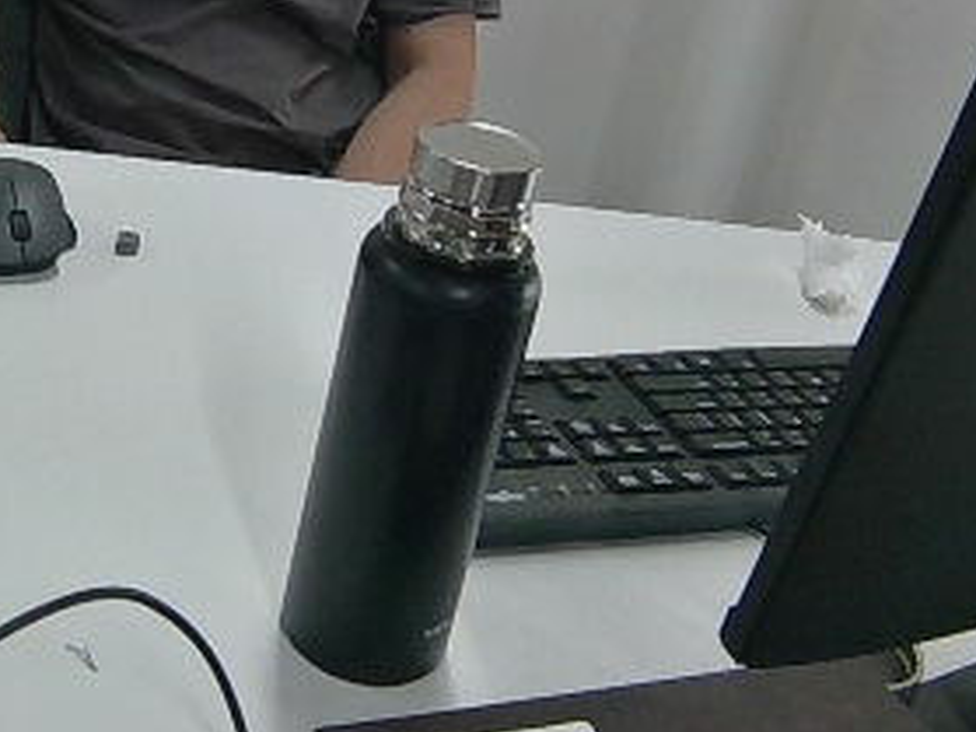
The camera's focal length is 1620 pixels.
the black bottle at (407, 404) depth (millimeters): 601
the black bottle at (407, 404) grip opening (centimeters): 6.7
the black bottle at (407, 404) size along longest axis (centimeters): 23.2
